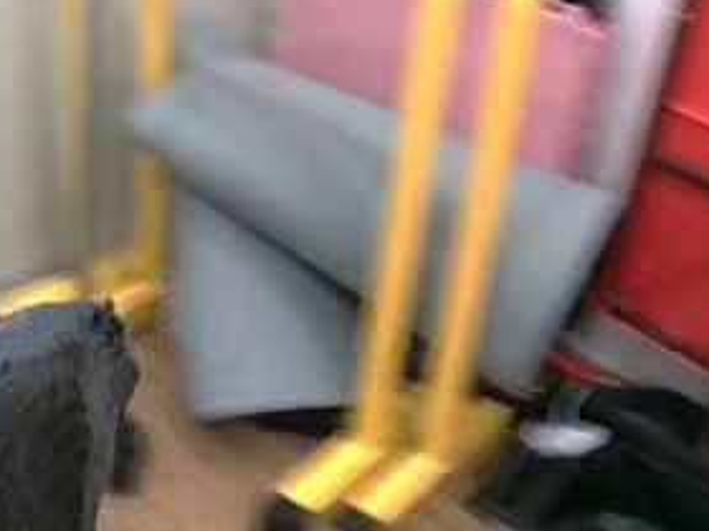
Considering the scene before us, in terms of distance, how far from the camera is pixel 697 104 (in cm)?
117.6

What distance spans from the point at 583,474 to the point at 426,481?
31.8cm

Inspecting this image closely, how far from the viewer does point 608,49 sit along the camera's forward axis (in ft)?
4.195

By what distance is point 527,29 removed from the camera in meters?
1.010

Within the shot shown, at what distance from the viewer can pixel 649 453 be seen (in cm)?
98.5

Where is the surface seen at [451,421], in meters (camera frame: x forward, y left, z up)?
(1.270, -0.118, -0.190)

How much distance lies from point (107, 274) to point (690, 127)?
862 mm

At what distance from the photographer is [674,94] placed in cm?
119.2

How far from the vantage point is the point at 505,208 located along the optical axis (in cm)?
121.2

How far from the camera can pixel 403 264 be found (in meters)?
1.168

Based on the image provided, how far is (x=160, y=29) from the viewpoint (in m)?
1.334

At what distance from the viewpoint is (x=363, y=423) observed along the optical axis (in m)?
1.293

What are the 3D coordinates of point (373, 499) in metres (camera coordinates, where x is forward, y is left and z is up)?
(1.235, -0.022, -0.277)

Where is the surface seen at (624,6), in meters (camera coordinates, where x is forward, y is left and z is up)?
(1.271, -0.335, 0.323)
